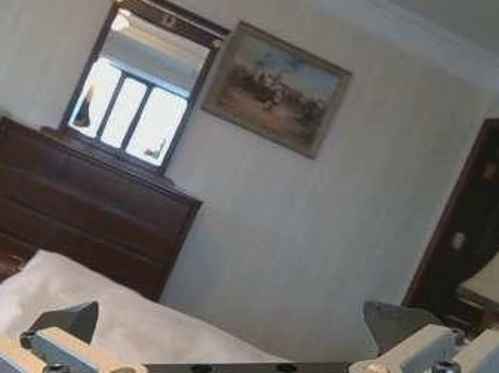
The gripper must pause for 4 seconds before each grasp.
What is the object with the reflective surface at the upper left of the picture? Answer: It is a mirror in a dark frame.
The dark dresser at [79, 207] from the framed painting at [277, 89], distance? Tell me briefly. Answer: That's roughly 4.8 ft.
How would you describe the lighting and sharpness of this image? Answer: The image is dimly lit and somewhat soft in focus.
To pick up the framed painting at [277, 89], how wide is it across? Tell me briefly. Answer: 2.7 ft
Which is nearest the camera out of the framed painting at [277, 89] and the dark dresser at [79, 207]? Tell me briefly. Answer: The dark dresser is in front.
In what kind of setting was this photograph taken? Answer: An indoor room, apparently a bedroom
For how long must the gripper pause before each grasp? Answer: The gripper must pause for 4 seconds before each grasp.
